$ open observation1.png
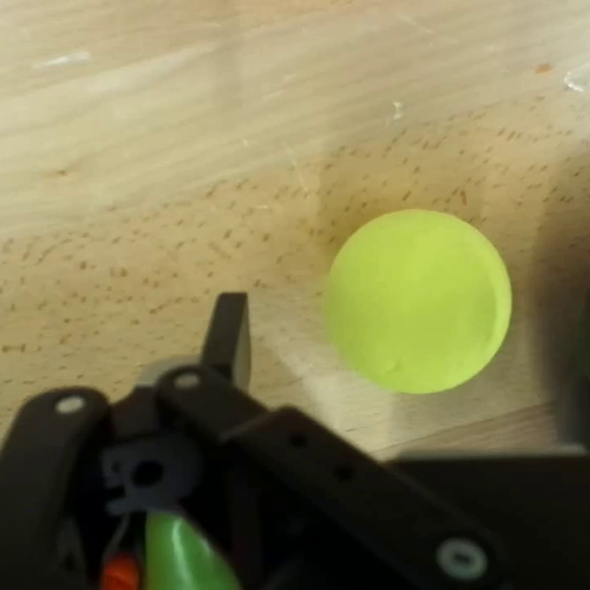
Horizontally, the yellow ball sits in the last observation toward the right.
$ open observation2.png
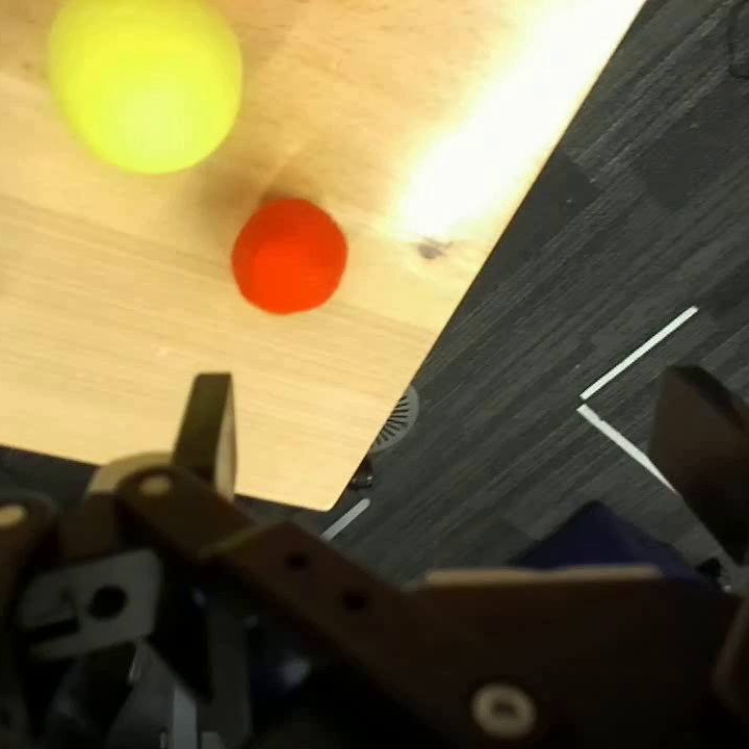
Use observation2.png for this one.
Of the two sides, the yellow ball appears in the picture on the left.
